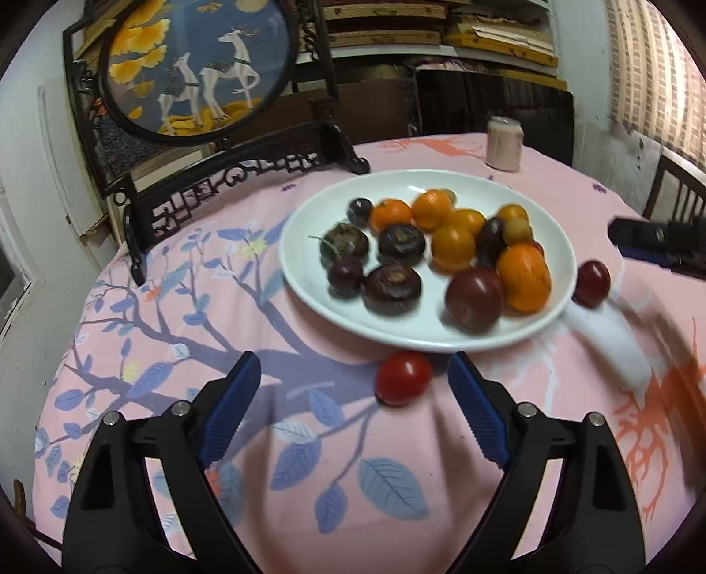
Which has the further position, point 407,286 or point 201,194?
point 201,194

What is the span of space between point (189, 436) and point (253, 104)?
0.411 metres

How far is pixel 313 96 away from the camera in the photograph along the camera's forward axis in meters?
0.898

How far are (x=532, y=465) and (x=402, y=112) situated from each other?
1.197 m

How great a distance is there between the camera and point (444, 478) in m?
0.104

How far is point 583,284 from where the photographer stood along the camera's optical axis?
0.158 metres

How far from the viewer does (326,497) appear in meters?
0.104

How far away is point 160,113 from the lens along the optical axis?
0.786ft

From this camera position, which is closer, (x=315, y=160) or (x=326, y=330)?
(x=326, y=330)

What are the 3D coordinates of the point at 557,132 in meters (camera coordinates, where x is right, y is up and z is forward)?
(1.238, 0.893, 1.099)

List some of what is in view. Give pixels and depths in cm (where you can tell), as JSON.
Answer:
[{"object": "white plate", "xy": [308, 282]}, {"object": "red tomato", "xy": [403, 377], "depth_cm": 12.9}]

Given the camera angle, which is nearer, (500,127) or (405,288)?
(405,288)

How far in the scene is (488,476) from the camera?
0.327 ft

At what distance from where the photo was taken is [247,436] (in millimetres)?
131

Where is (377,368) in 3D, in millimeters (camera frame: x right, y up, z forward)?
(15, -54, 160)

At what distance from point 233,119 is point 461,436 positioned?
1.428 feet

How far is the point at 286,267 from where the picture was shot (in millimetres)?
186

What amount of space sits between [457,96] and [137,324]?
1.254 meters
